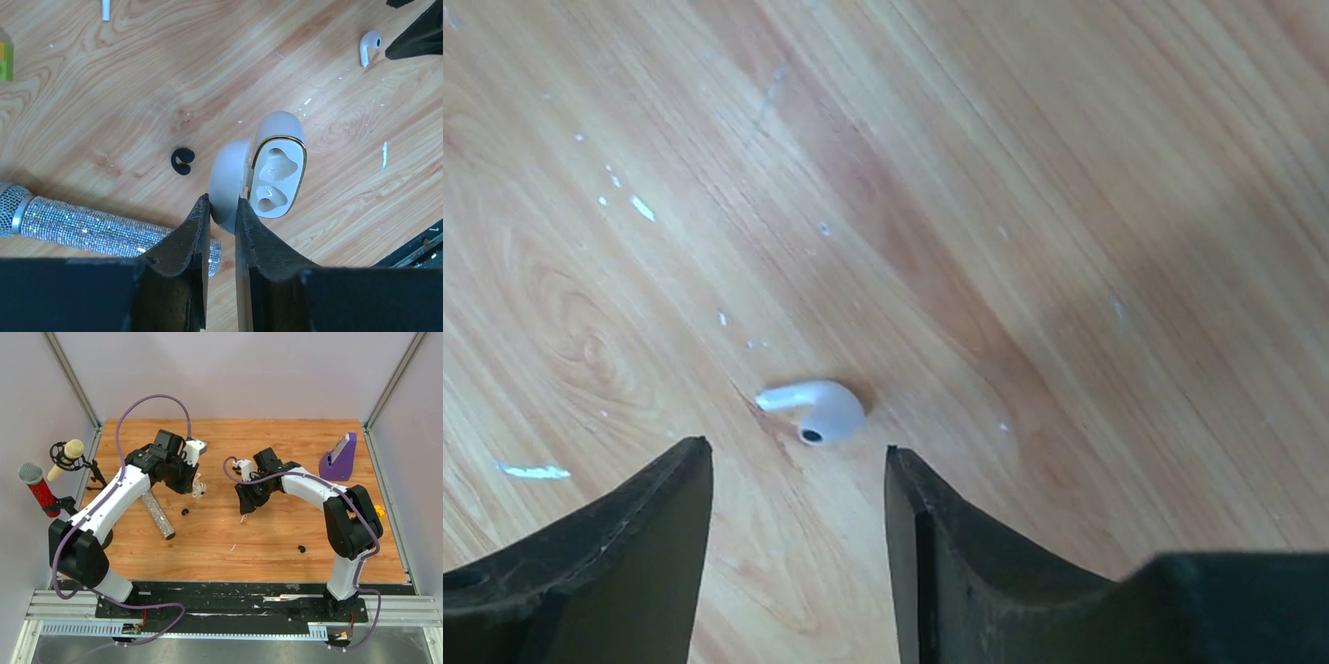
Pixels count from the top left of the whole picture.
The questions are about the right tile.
From the fingertips, the distance to the white earbud @ x=816, y=411 comes to 1.7 in.
